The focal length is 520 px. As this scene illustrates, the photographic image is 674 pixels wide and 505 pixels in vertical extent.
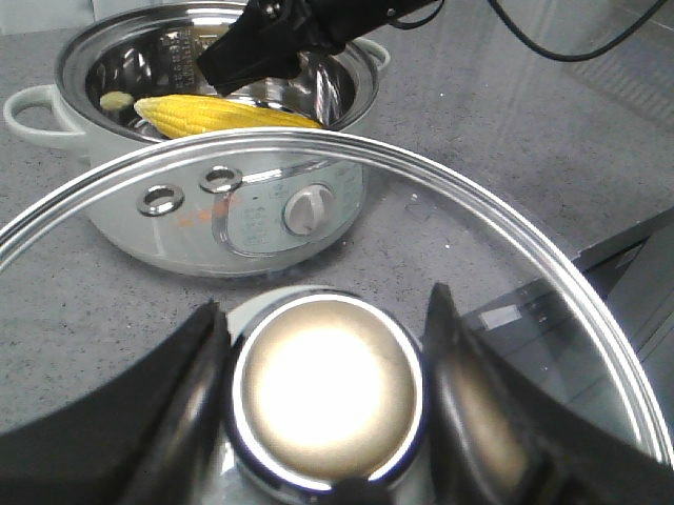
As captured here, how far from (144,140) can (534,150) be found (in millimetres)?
456

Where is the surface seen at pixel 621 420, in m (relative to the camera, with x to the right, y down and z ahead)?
(0.093, 0.063, 0.170)

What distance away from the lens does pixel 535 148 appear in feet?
2.01

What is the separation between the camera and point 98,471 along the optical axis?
61 mm

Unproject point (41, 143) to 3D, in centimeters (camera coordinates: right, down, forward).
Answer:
(-19.1, -5.5, 33.6)

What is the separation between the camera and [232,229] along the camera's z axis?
35.9 cm

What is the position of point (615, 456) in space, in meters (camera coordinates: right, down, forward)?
(0.037, 0.030, 0.069)

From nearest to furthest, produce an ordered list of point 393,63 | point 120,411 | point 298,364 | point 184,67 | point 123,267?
1. point 120,411
2. point 298,364
3. point 123,267
4. point 184,67
5. point 393,63

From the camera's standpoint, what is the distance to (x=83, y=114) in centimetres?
33.6

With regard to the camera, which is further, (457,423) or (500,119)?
(500,119)

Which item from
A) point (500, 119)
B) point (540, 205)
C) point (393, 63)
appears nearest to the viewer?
point (540, 205)

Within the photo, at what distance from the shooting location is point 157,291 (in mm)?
405

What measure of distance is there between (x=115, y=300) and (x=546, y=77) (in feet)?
2.18

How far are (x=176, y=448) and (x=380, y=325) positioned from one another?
0.153 ft

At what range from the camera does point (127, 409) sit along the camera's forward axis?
2.95 inches

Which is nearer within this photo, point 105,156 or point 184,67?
point 105,156

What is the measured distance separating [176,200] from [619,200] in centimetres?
45.6

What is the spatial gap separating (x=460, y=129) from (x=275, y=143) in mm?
463

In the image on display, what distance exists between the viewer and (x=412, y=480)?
0.325 ft

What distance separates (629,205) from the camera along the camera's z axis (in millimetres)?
547

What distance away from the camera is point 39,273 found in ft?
1.34

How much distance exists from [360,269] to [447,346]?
0.34 metres

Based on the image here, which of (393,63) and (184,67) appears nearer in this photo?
(184,67)
